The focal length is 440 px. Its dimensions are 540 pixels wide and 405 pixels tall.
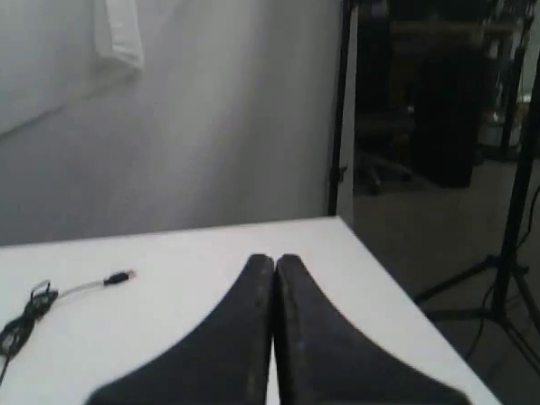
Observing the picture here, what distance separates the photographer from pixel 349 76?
114.2cm

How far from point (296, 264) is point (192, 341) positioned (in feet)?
0.133

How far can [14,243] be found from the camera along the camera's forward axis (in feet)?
3.454

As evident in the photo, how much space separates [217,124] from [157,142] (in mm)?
152

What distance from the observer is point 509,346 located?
5.519ft

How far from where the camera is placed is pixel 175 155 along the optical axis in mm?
1099

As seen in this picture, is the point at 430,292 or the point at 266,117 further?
the point at 430,292

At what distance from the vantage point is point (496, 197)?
3.164 metres

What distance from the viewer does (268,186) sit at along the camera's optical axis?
1.186 m

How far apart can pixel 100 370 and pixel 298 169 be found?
0.835m

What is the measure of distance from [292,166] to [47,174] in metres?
0.594

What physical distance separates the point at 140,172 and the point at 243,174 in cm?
25.7

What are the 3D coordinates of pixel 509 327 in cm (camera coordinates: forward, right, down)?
(134.3, 70.6, 36.8)

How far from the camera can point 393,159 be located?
10.850 feet

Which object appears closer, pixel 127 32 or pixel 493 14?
pixel 127 32

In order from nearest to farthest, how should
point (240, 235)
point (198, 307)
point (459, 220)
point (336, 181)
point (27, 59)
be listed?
point (198, 307)
point (240, 235)
point (27, 59)
point (336, 181)
point (459, 220)

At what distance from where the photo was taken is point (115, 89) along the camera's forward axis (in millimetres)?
1012

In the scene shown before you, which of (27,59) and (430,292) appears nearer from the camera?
(27,59)

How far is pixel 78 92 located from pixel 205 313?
0.701 m

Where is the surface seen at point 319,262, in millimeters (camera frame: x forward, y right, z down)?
(623, 69, 83)

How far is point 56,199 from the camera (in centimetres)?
105.3

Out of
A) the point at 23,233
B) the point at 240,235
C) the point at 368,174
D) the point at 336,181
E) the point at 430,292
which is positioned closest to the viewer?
the point at 240,235

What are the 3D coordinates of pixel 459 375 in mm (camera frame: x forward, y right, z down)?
(430, 178, 162)
